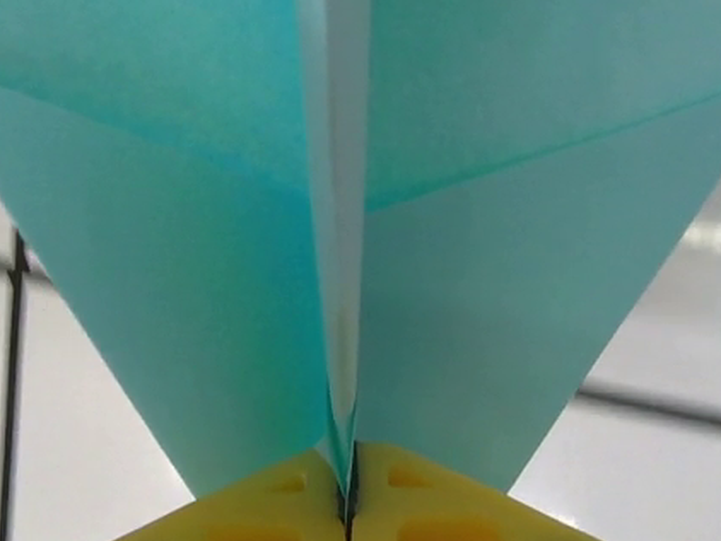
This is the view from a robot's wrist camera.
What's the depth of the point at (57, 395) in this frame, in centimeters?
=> In camera coordinates, the point at (57, 395) has a depth of 15.9 centimeters.
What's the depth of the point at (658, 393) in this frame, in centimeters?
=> In camera coordinates, the point at (658, 393) has a depth of 13.5 centimeters.
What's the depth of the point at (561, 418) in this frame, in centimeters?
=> In camera coordinates, the point at (561, 418) has a depth of 13.9 centimeters.
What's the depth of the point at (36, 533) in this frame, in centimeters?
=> In camera coordinates, the point at (36, 533) has a depth of 16.8 centimeters.
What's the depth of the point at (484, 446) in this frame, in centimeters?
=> In camera coordinates, the point at (484, 446) has a depth of 11.9 centimeters.
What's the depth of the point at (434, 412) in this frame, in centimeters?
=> In camera coordinates, the point at (434, 412) has a depth of 11.4 centimeters.
